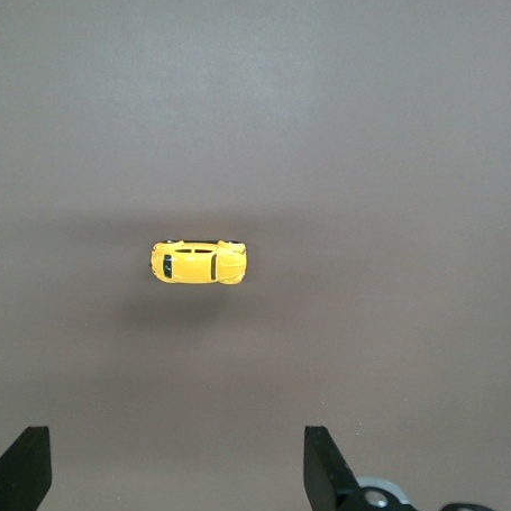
### how wide would u say the car at (178, 261) is
(Unit: cm)
Approx. 4.7 cm.

### Estimate the actual length of the car at (178, 261). (Unit: cm)
Approx. 10.4 cm.

